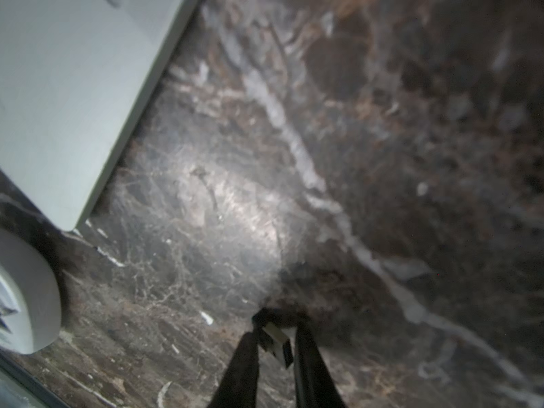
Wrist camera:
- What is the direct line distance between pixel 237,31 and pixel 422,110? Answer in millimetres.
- Around 51 mm
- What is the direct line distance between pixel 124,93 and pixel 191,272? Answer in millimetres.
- Around 69 mm
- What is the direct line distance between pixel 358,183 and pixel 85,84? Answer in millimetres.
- Around 89 mm
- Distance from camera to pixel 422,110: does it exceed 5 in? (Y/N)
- N
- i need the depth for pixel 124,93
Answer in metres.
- Around 0.069 m
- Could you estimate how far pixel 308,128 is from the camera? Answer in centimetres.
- Around 6.6 cm
